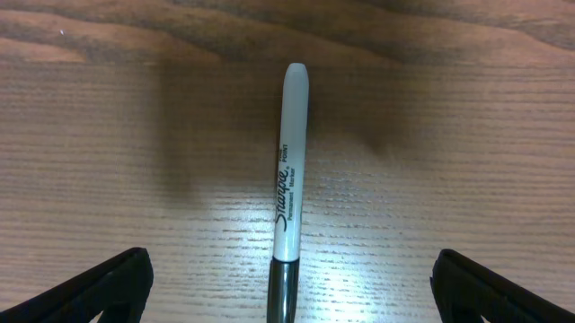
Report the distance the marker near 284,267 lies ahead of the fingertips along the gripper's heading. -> Around 0.028 m
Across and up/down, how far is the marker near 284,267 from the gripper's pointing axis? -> Left by 0.002 m and down by 0.031 m
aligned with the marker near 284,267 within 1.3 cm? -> No
